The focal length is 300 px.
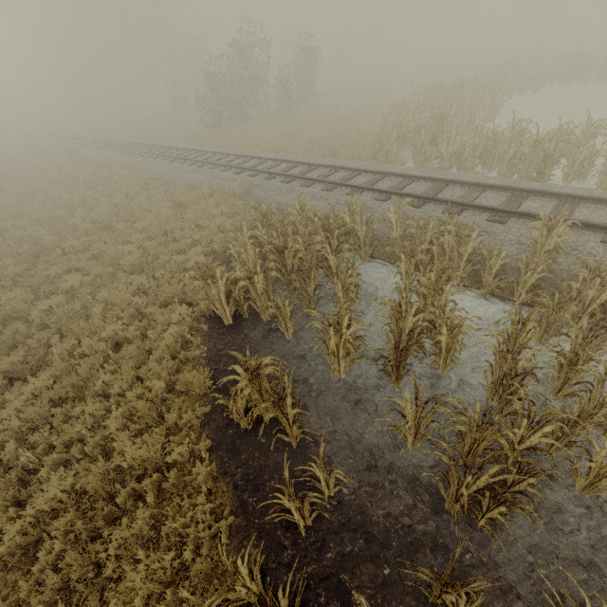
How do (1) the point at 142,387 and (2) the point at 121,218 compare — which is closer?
(1) the point at 142,387

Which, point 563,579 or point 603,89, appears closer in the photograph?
point 563,579

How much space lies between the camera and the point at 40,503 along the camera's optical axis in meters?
4.68

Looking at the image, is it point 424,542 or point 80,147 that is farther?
point 80,147

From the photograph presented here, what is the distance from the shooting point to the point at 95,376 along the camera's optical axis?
6.89 meters

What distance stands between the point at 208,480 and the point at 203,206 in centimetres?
1162

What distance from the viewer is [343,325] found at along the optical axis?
5199 millimetres

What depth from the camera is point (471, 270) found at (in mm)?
7676

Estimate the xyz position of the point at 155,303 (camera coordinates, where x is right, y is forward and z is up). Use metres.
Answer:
(-4.32, 8.83, -0.01)

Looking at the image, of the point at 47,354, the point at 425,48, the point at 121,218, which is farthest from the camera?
the point at 425,48

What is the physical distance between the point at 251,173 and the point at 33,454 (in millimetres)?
13491

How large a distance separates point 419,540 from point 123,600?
4.01m

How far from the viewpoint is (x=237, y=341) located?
7387 millimetres

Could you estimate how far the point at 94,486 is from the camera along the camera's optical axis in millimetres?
4863

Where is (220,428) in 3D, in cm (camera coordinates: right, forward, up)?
(-156, 571, -235)

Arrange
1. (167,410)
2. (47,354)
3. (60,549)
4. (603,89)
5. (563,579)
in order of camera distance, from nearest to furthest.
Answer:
(563,579) → (60,549) → (167,410) → (47,354) → (603,89)

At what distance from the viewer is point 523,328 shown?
197 inches

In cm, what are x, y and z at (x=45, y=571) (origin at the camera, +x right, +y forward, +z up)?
(-368, 434, -383)

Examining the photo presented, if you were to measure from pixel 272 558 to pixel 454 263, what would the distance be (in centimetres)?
687
